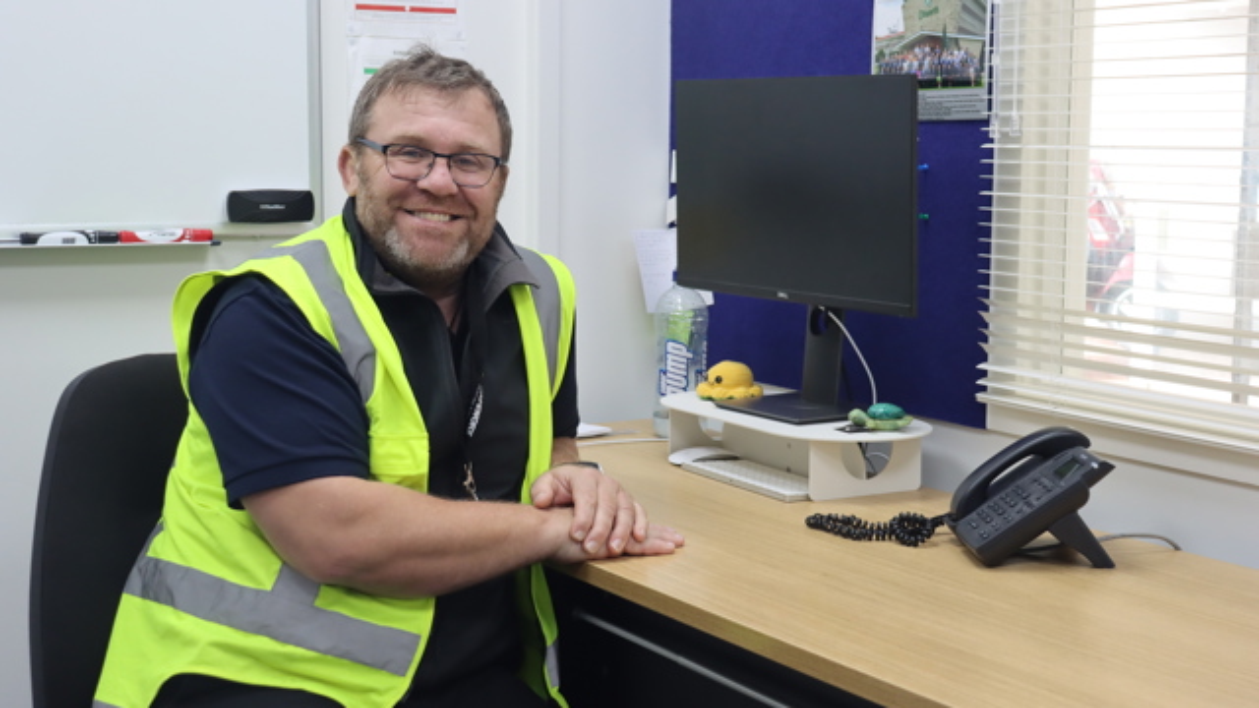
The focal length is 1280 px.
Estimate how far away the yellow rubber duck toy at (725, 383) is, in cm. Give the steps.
Edge pixels: (695, 390), (762, 388)
Actual size across the line of sight ≈ 11.8 cm
Size in pixels = √((762 - 695)² + (390 - 388)²) = 67 px
Distance = focal length × actual size / size in pixels = 1280 × 11.8 / 67 = 225.4 cm
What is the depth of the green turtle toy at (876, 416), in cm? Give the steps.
Edge pixels: (847, 418), (913, 418)
Actual size across the line of sight ≈ 10.5 cm
Size in pixels = 913 - 847 = 66 px
Distance = focal length × actual size / size in pixels = 1280 × 10.5 / 66 = 203.6 cm
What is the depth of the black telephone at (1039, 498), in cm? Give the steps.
Edge pixels: (947, 523), (1113, 466)
Actual size across the line of sight ≈ 23.4 cm
Size in pixels = √((1113 - 947)² + (523 - 466)²) = 176 px
Distance = focal length × actual size / size in pixels = 1280 × 23.4 / 176 = 170.2 cm
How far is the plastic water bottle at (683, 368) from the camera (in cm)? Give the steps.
Edge pixels: (668, 288), (667, 436)
Actual size across the line of sight ≈ 30.4 cm
Size in pixels = √((668 - 667)² + (436 - 288)²) = 148 px
Distance = focal length × actual size / size in pixels = 1280 × 30.4 / 148 = 262.9 cm
